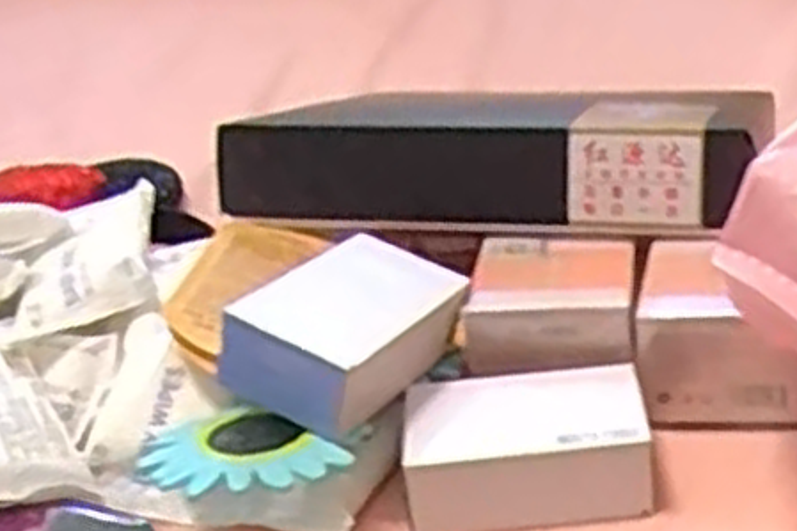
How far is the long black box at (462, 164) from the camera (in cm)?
60.1
